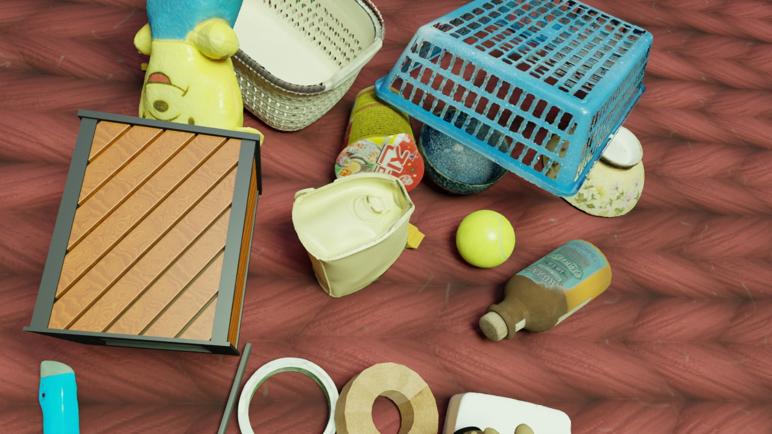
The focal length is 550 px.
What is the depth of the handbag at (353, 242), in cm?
55.8
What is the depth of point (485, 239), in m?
0.590
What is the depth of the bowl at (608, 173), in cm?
72.5
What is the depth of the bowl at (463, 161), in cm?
67.7
